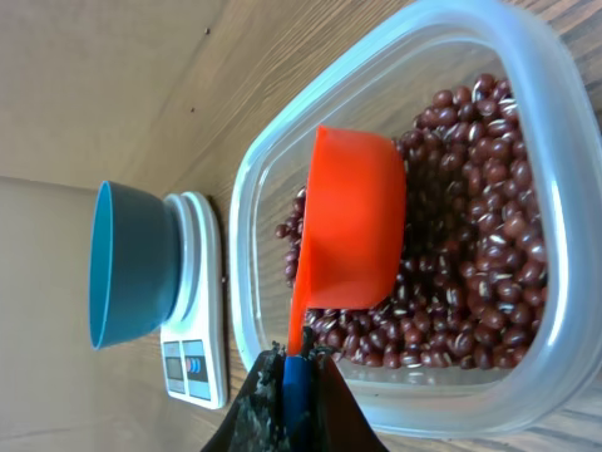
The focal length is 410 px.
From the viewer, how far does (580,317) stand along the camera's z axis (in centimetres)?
7.3

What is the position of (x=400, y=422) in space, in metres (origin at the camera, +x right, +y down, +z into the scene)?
(0.028, 0.055, 0.113)

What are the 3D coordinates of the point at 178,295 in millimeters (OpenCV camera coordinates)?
(-116, 66, 389)

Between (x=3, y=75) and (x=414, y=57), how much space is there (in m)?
0.673

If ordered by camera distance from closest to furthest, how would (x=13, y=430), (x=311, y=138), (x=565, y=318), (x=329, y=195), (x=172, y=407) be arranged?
(x=565, y=318) < (x=329, y=195) < (x=311, y=138) < (x=172, y=407) < (x=13, y=430)

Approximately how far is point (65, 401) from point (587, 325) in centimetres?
121.2

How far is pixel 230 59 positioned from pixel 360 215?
0.374 meters

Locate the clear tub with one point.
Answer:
(593, 271)

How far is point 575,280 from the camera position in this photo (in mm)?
74

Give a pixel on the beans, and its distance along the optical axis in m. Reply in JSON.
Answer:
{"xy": [480, 263], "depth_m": 0.122}

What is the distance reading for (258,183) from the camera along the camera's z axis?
20.0cm

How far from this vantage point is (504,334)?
0.111 metres

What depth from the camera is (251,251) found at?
20.3 centimetres

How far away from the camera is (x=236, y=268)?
0.654 feet

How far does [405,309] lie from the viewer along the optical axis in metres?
0.145

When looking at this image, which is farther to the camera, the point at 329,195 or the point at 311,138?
the point at 311,138

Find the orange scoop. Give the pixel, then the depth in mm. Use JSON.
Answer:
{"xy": [348, 226], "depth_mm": 121}

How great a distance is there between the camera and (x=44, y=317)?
39.55 inches

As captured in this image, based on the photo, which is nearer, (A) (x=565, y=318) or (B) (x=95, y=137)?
(A) (x=565, y=318)

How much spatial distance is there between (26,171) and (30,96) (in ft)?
1.213
